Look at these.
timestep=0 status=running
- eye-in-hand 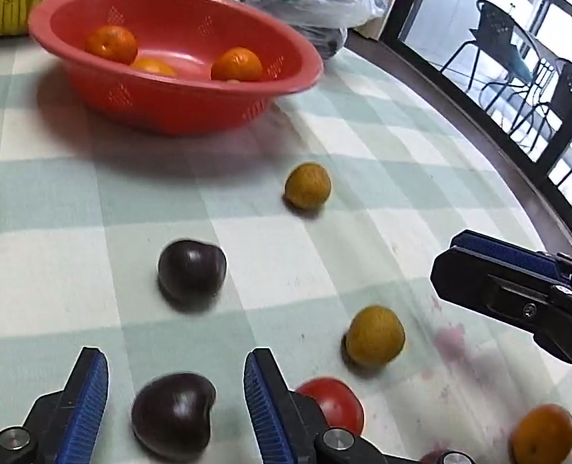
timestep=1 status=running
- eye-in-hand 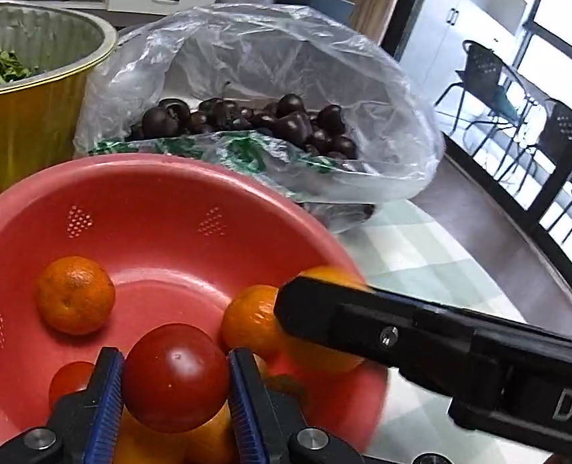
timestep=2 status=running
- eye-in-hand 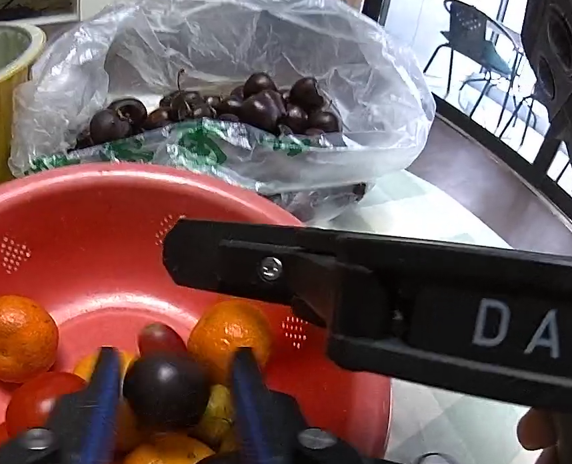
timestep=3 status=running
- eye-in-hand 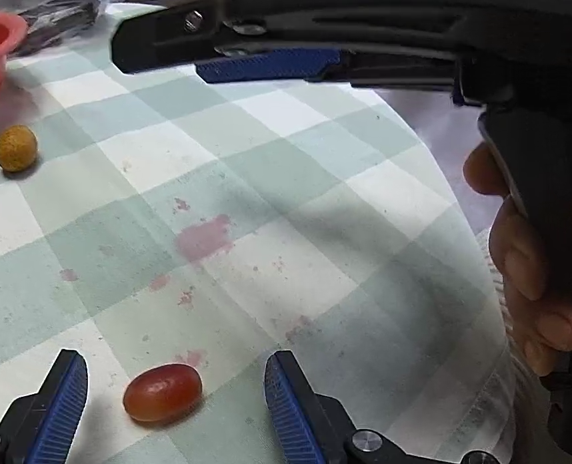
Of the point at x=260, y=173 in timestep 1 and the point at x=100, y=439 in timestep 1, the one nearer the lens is the point at x=100, y=439 in timestep 1.
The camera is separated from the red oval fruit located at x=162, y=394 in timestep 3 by 120 mm.
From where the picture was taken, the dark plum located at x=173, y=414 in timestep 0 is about 114 mm away.
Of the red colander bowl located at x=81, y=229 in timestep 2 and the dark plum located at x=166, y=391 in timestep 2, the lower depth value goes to the dark plum.
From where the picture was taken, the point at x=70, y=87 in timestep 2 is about 210 mm away.
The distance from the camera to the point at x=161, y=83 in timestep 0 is 178 mm.
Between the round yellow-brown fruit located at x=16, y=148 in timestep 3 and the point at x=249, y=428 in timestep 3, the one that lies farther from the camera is the round yellow-brown fruit located at x=16, y=148 in timestep 3.
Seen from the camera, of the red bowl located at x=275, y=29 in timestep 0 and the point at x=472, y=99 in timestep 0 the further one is the point at x=472, y=99 in timestep 0.
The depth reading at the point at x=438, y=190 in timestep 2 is 399 mm.
